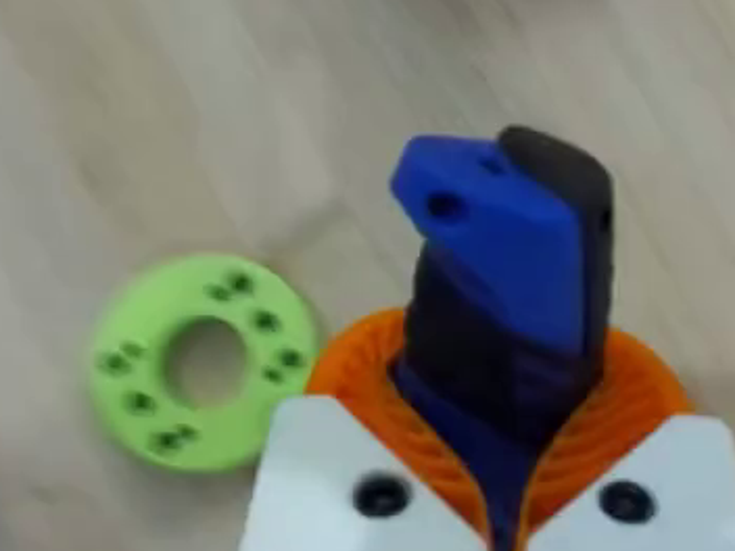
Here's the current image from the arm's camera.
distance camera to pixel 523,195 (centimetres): 14
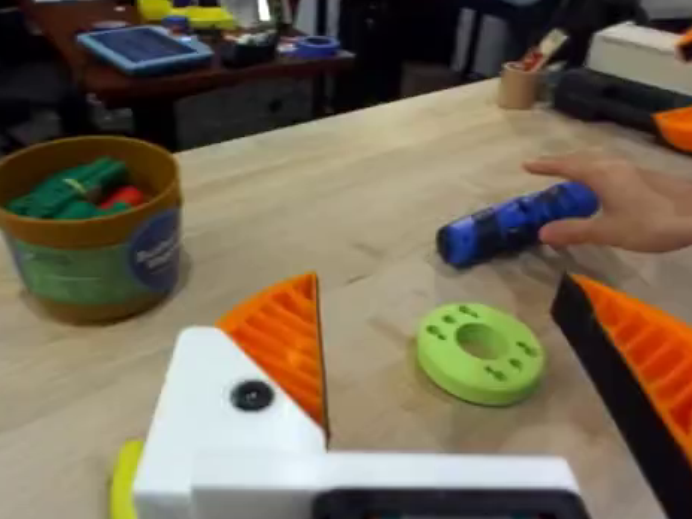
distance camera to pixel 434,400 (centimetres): 37
